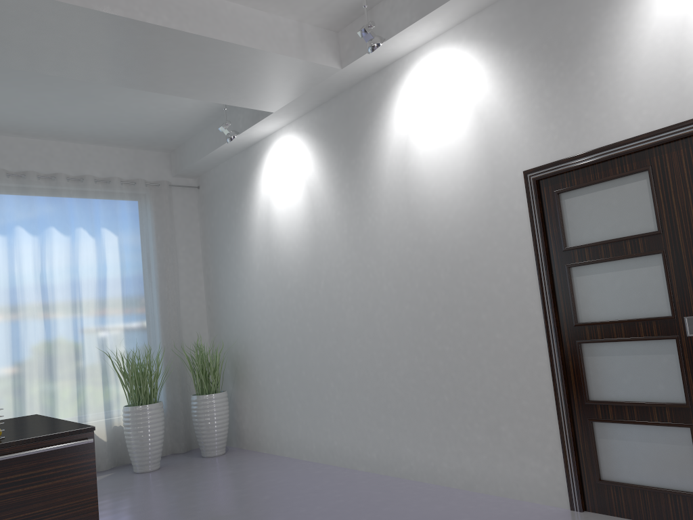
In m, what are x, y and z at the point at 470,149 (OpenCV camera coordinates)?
(0.85, -0.75, 4.10)

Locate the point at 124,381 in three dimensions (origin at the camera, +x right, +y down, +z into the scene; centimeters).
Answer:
(-238, 130, 643)

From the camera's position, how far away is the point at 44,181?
6275mm

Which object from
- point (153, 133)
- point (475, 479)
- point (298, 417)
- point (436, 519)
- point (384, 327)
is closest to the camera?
point (436, 519)

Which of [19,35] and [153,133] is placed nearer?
[19,35]

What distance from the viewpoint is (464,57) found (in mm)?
4127

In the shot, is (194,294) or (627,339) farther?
(194,294)

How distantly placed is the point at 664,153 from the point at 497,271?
48.0 inches

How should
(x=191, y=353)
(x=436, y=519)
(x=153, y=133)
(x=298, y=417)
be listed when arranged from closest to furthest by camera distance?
1. (x=436, y=519)
2. (x=298, y=417)
3. (x=153, y=133)
4. (x=191, y=353)

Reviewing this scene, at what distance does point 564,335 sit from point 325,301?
2.33 meters

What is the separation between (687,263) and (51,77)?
15.9ft

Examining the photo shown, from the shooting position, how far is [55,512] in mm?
2828

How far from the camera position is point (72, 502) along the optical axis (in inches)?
113

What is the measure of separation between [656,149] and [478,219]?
119cm

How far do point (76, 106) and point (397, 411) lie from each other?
4023 mm

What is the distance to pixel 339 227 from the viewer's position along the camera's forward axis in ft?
17.1

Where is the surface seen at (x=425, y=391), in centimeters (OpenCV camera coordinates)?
(59, 98, 445)

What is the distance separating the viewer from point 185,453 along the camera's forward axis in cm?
664

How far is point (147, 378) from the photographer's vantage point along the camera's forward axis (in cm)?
613

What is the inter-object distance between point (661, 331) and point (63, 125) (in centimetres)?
561

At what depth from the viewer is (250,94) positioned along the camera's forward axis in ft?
16.4

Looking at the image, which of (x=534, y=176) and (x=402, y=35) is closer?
(x=534, y=176)

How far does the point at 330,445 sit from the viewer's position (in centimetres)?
536
